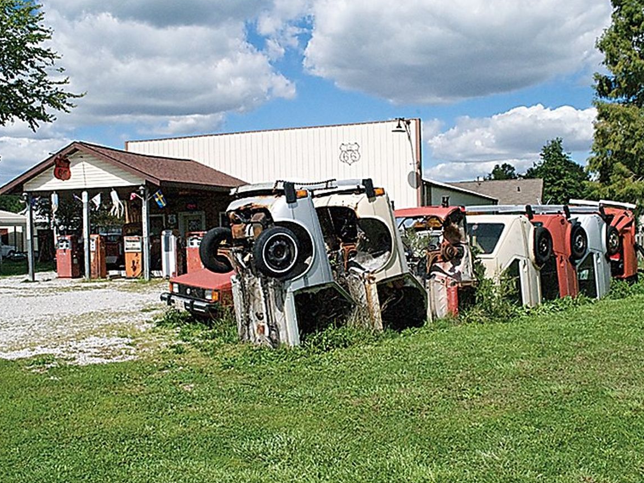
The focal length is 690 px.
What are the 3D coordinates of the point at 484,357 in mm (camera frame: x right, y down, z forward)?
(1740, 1243, 7415)

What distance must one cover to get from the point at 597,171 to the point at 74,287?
70.0ft

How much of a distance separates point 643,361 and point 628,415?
2121mm

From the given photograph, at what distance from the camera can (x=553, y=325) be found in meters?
9.37

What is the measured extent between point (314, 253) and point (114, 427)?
11.1 feet

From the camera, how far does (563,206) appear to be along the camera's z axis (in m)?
12.9

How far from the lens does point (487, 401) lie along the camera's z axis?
19.0 ft

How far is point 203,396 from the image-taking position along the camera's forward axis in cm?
621

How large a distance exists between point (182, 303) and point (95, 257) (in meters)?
12.3

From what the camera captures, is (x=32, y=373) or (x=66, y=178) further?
(x=66, y=178)

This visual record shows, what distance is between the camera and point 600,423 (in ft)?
16.7

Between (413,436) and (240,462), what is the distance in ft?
4.12

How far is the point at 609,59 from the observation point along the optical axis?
28325 mm

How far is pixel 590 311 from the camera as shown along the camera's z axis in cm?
1072

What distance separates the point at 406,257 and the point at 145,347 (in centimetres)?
366

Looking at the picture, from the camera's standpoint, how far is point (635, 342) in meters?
8.13

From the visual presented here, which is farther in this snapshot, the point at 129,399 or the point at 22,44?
the point at 22,44

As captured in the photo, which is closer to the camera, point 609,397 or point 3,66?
point 609,397

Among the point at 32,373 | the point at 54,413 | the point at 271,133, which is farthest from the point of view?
the point at 271,133

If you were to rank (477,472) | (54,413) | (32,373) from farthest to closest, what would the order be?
(32,373) → (54,413) → (477,472)

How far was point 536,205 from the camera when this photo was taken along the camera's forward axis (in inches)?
512

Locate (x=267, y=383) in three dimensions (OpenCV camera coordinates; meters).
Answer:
(-0.52, 1.36, 6.62)

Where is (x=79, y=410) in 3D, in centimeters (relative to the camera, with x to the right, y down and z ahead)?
(-206, 143, 583)
